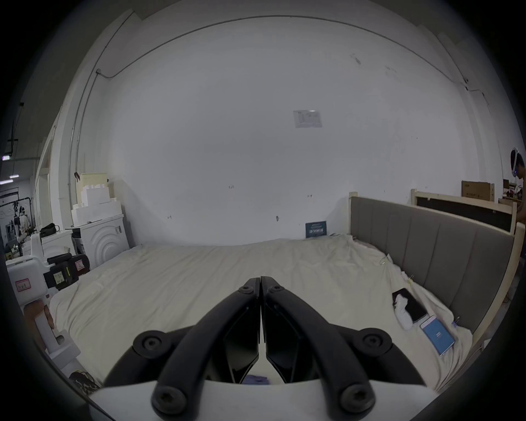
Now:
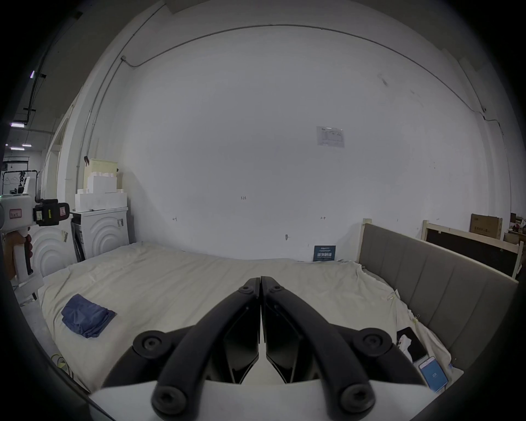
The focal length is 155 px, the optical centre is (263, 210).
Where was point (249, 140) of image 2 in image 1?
[229, 131]
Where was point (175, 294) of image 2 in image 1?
[178, 284]
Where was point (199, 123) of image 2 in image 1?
[179, 122]
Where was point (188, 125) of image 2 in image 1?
[170, 126]
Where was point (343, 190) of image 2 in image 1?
[326, 167]
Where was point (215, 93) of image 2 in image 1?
[191, 92]
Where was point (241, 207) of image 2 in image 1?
[230, 196]
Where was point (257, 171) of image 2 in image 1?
[240, 159]
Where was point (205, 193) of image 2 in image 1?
[194, 188]
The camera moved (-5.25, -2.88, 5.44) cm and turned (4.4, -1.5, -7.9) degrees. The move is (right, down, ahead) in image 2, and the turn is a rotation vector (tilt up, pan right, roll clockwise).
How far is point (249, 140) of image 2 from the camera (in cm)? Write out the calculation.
Match in image 1: (229, 131)
Lens distortion: too large to triangulate
Depth ≈ 111.5 cm
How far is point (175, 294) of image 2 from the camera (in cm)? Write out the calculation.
Match in image 1: (178, 284)
Lens distortion: too large to triangulate
Depth ≈ 56.8 cm
